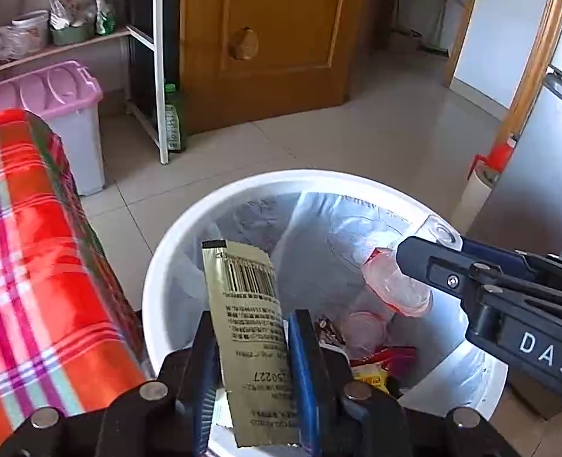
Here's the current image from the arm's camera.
Checking: how far is the spot at pixel (x=464, y=106) from my camera right now, in cm?
203.0 cm.
what is distance of the spot at pixel (x=38, y=400) to the camera
Report lengths in cm.
14.0 cm.
Measured from the camera, is the spot at pixel (x=253, y=170) farther than the spot at pixel (x=452, y=358)?
Yes.
So which is further, the spot at pixel (x=262, y=144) or the spot at pixel (x=539, y=78)?
The spot at pixel (x=262, y=144).
How far is the spot at pixel (x=326, y=106) from where the picture was taken, in cm?
155.2 cm.
Find the real distance, not the image one, between the spot at pixel (x=464, y=106) and the spot at pixel (x=452, y=358). Report lengths in cm.
226.2 cm.
Judging from the image, how far is the spot at pixel (x=253, y=170) from the spot at pixel (x=326, y=106), in cm?
60.8 cm.
